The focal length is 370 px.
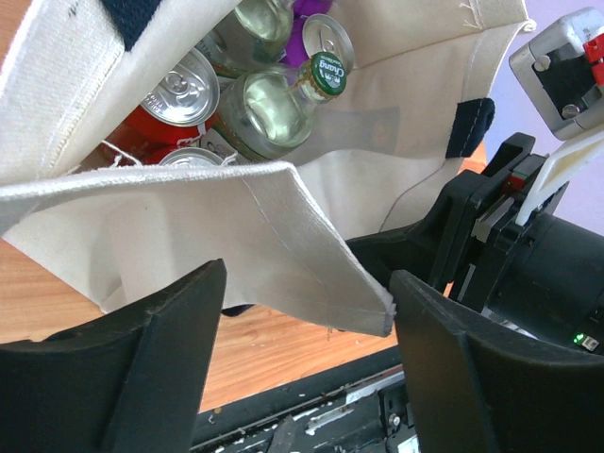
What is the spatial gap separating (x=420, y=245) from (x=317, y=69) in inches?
4.63

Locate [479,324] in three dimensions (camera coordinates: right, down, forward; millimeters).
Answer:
(42, 23, 90)

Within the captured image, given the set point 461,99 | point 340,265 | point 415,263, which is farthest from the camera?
point 461,99

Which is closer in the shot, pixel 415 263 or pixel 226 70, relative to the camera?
pixel 415 263

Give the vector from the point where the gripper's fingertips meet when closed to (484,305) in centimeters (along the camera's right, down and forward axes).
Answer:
(8.3, 1.7, 2.1)

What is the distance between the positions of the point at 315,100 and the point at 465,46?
0.109 meters

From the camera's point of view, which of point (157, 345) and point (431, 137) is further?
point (431, 137)

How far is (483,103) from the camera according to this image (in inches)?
8.76

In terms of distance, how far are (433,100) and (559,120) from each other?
0.136 m

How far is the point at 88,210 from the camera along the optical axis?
0.270 meters

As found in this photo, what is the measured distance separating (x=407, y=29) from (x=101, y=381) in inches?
12.42

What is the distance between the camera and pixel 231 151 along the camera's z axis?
0.914 ft

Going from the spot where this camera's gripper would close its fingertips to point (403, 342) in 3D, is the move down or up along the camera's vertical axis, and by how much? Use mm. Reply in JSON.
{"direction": "down", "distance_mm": 21}

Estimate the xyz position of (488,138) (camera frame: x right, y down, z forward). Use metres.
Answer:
(0.362, -0.184, 0.733)

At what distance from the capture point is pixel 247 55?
256 millimetres

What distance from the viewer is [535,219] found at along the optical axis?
164 mm

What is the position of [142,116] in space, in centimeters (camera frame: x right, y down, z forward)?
(-9.6, -6.6, 21.2)

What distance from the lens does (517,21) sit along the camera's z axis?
0.695ft

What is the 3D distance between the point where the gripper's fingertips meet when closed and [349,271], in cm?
2.0

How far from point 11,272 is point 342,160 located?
0.254m

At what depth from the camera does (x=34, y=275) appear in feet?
0.846

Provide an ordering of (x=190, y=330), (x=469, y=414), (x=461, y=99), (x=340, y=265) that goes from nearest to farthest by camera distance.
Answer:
(x=469, y=414)
(x=190, y=330)
(x=340, y=265)
(x=461, y=99)

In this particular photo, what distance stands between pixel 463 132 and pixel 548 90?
9.5cm

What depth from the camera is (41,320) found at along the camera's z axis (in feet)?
0.846

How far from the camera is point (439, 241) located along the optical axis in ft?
0.583

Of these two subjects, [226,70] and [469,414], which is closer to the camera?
[469,414]

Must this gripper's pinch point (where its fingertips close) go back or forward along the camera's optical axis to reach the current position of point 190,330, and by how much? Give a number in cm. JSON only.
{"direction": "back", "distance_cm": 3.9}
